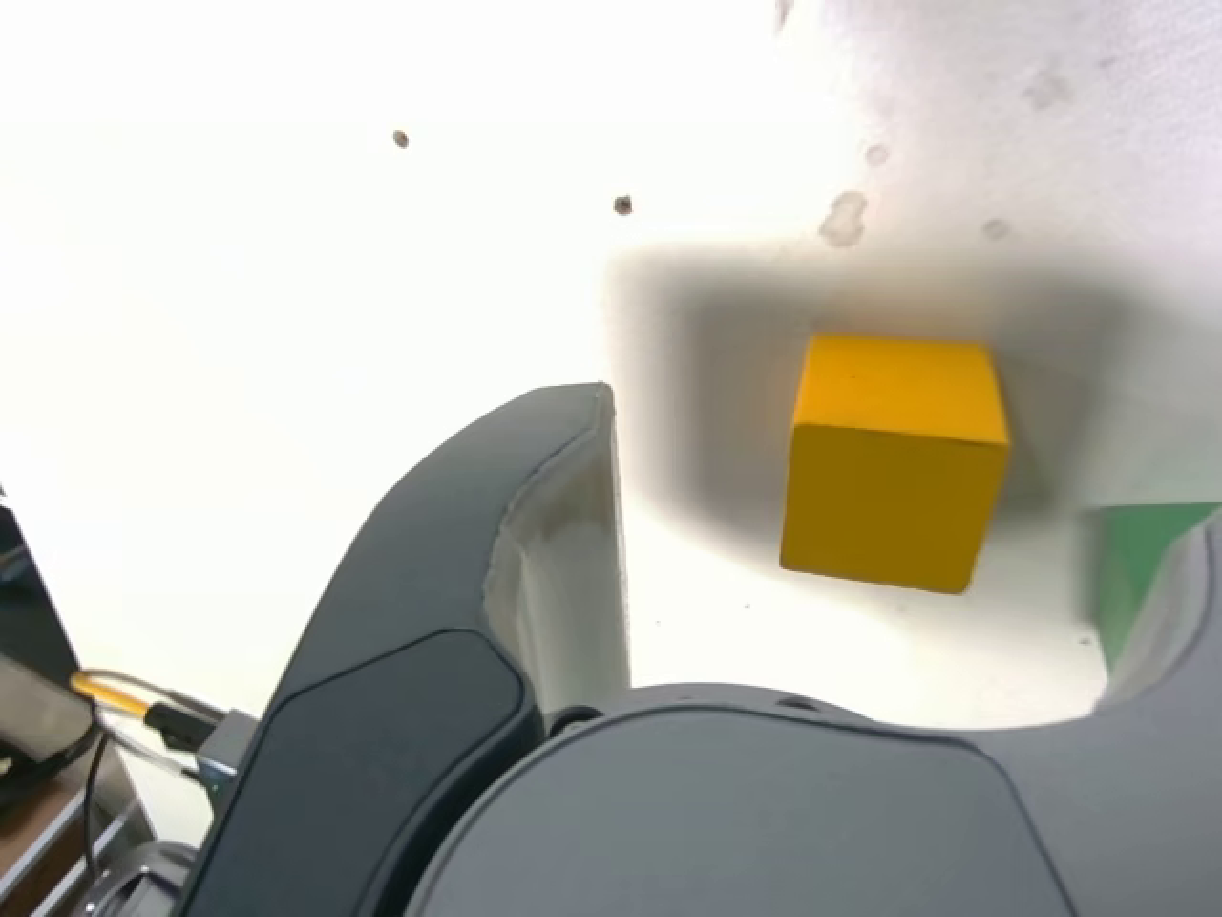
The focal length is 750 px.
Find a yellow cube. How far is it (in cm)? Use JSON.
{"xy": [902, 440], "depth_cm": 14.0}
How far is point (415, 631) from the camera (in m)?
0.075
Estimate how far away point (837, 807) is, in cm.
5.3
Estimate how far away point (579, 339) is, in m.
0.200
